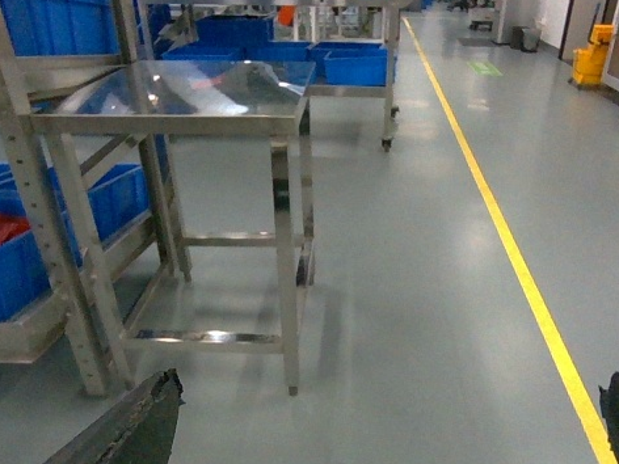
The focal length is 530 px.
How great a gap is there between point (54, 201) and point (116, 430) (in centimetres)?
123.8

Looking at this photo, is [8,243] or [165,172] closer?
[8,243]

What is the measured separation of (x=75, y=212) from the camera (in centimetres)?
121.1

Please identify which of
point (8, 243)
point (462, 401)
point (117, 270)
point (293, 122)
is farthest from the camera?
point (117, 270)

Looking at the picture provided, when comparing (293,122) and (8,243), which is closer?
(293,122)

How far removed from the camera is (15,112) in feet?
3.50

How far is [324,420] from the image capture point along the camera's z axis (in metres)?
1.34

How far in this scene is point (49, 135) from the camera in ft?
3.67

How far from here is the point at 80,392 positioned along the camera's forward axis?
4.820ft

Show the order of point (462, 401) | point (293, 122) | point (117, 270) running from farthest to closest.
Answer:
point (117, 270) > point (462, 401) > point (293, 122)

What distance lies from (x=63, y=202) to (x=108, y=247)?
37.8cm

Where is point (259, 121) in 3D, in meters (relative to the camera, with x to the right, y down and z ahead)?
(-0.099, -0.219, 1.070)

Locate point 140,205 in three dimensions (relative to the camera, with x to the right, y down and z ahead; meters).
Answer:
(-0.601, -0.093, 1.929)

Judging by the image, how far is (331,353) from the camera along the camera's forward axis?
159.0 cm

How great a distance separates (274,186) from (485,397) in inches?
32.69

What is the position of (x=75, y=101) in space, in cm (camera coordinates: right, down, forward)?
(-51.4, -28.6, 120.8)

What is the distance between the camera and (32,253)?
1282mm

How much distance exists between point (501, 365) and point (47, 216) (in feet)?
4.14

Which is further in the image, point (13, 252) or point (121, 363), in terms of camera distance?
point (121, 363)

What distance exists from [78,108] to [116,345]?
1.984 feet

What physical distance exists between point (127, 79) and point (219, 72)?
9.36 inches

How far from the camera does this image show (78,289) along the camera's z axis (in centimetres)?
128.1

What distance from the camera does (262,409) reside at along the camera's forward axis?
138.8 centimetres
